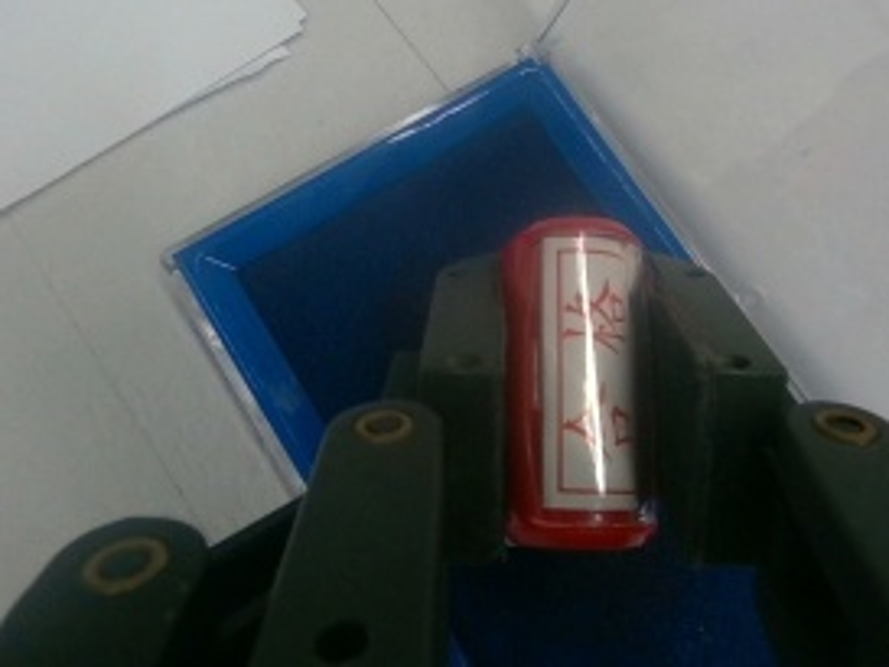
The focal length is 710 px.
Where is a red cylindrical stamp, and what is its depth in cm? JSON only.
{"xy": [571, 258], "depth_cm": 9.3}
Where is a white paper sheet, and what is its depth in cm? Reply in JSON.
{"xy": [34, 11], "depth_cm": 15.6}
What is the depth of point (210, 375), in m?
0.139
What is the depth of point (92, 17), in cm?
15.7
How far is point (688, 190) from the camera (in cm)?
16.0
